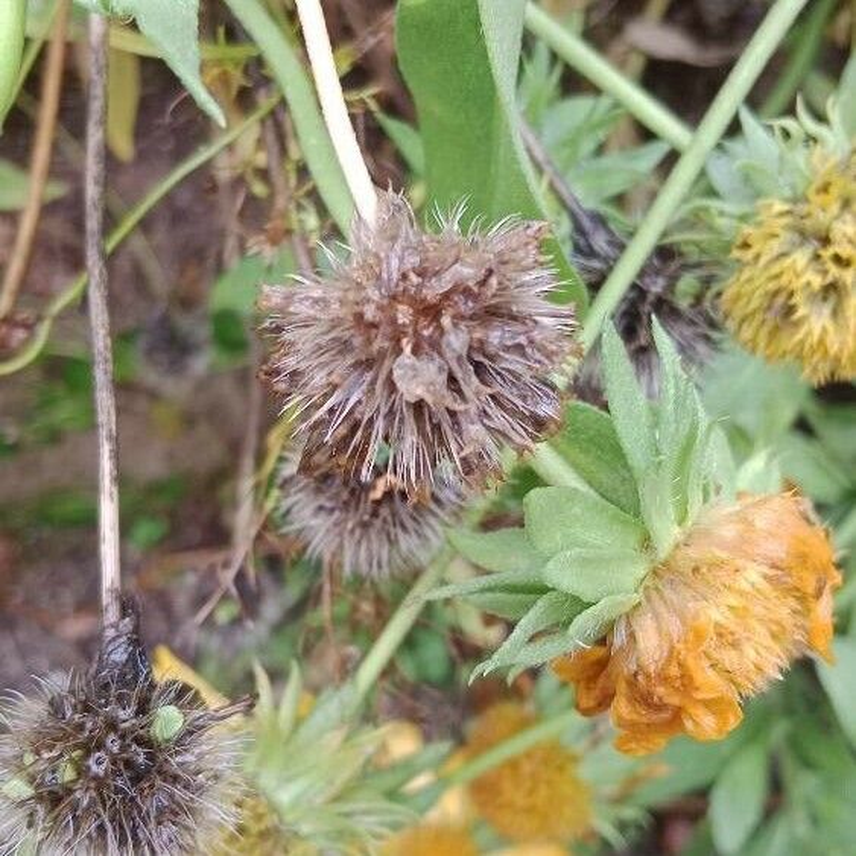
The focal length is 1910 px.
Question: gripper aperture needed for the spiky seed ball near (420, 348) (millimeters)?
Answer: It measures about 23 millimeters.

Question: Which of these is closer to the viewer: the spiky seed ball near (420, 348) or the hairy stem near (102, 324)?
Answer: Going with the spiky seed ball.

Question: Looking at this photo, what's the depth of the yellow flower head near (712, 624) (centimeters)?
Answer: About 16.3 centimeters.

